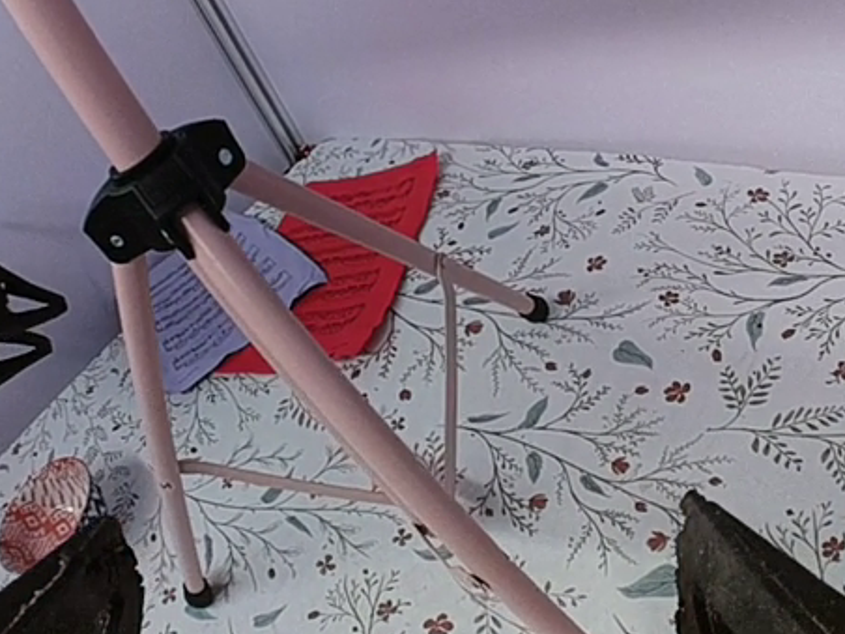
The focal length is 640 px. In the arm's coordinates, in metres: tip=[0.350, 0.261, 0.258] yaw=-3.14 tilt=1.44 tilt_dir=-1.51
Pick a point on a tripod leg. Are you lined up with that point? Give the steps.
Tripod leg: at (129, 277)
Going straight down, the gripper lands: below the picture
Offset right in the picture ≈ -0.103 m
Offset up in the picture ≈ 0.121 m
Picture right, in the arm's axes = (cos(yaw), sin(yaw)) = (cos(-3.14), sin(-3.14)) = (-1.000, -0.002)
Picture up, in the arm's axes = (-sin(yaw), cos(yaw)) = (0.002, -1.000)
Move = offset right * picture right + offset up * picture up = -0.103 * (-1.000, -0.002) + 0.121 * (0.002, -1.000) = (0.103, -0.121) m
Goal = tip + move = (0.350, 0.261) + (0.103, -0.121) = (0.453, 0.140) m
Distance to move = sqrt(0.103^2 + (-0.121)^2) = 0.159 m
Lined up (within 0.02 m)? 0.159 >= 0.02, so no
